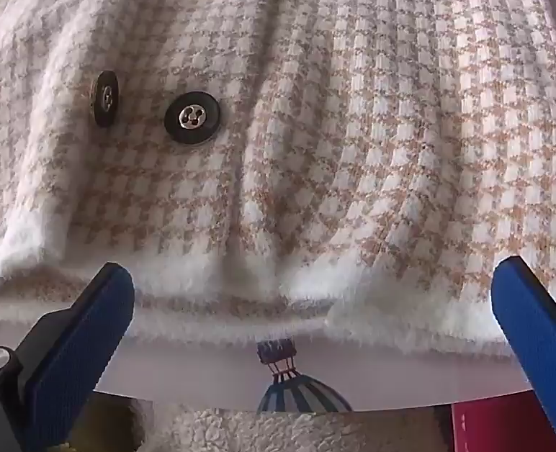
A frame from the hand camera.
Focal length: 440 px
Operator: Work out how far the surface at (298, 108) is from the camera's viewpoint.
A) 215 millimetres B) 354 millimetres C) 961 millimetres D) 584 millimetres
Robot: A)
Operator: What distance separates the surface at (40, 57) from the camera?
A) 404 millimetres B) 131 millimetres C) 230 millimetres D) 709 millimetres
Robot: C)
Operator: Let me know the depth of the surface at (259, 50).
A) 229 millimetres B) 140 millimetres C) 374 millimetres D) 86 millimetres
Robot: A)
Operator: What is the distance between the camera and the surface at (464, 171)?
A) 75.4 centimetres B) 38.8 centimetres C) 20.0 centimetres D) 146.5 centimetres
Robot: C)
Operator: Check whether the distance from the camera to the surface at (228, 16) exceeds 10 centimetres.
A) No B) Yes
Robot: B)
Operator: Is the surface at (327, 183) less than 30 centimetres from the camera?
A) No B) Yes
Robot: B)
